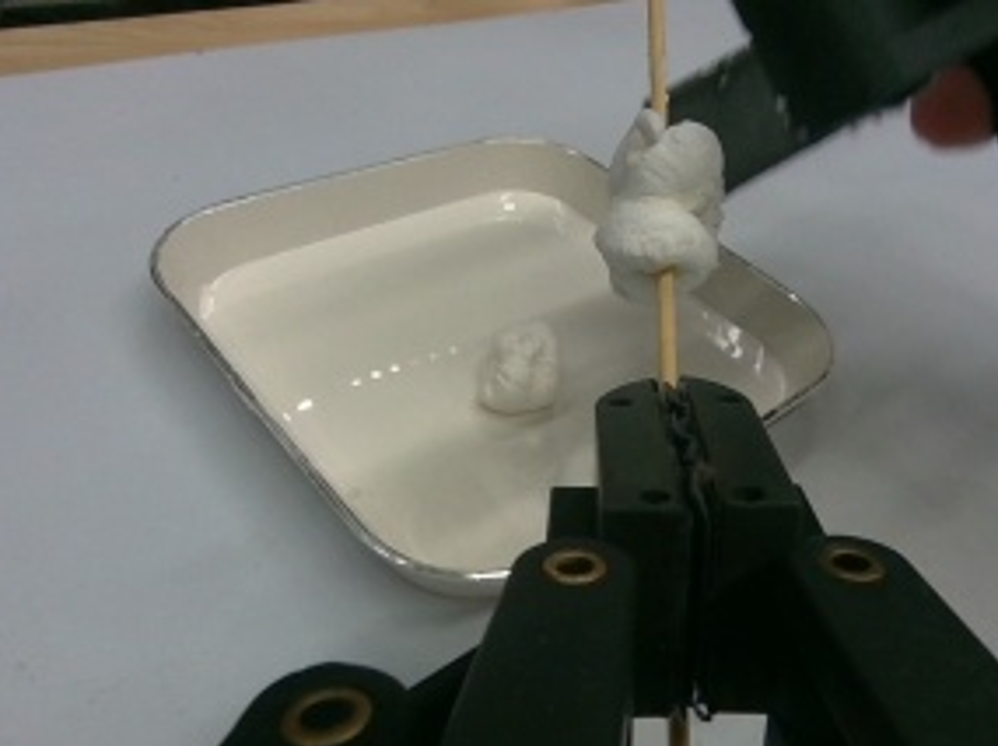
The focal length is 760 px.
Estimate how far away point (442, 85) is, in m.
0.342
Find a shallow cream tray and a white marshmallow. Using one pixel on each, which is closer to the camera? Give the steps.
Shallow cream tray: at (344, 281), depth ≈ 23.1 cm
White marshmallow: at (520, 365), depth ≈ 19.9 cm
Comparison: 19.9 < 23.1
Closer to the camera: white marshmallow
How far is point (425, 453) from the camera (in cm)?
19.0
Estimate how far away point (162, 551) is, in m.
0.162
